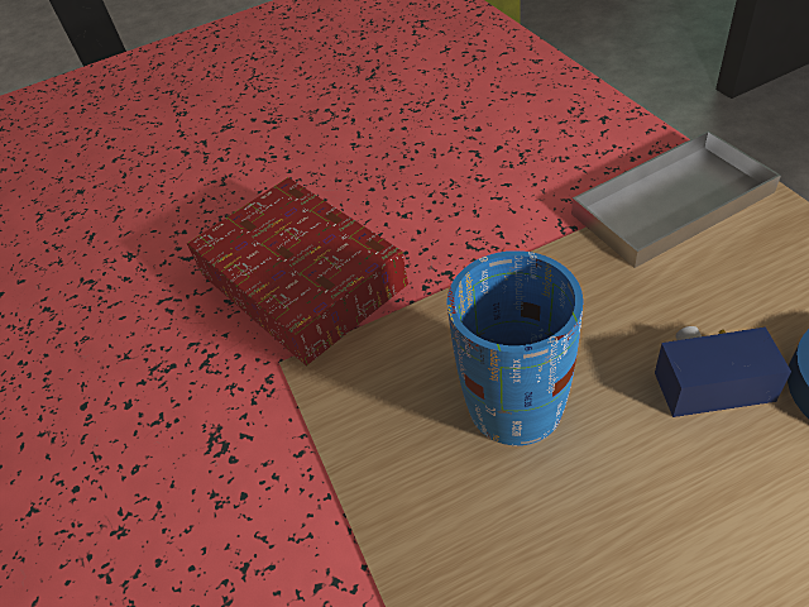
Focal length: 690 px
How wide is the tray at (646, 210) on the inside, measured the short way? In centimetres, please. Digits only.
7.8

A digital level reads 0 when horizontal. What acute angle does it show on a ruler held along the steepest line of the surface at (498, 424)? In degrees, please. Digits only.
85

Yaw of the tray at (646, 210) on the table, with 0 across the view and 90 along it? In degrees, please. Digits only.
29

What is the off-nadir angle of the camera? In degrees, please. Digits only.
42

